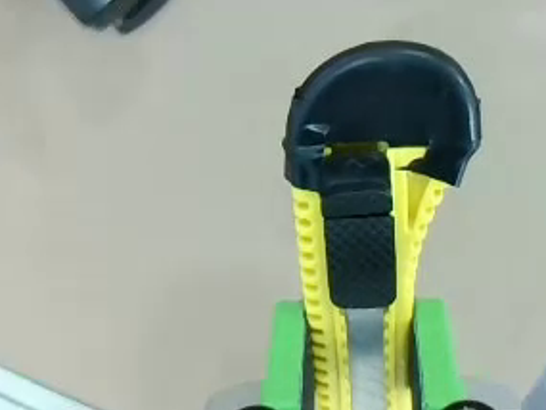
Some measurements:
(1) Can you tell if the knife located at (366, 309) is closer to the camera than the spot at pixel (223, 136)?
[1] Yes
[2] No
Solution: 1
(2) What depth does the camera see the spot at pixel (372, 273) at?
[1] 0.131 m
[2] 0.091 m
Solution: 1
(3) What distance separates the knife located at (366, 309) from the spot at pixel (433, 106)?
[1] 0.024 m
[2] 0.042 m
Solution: 2
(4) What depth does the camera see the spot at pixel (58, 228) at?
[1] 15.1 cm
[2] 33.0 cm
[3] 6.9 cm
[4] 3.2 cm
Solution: 2
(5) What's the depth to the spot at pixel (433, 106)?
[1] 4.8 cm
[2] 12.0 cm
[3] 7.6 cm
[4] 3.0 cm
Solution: 2
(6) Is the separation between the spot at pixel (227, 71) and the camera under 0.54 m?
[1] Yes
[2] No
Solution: 1
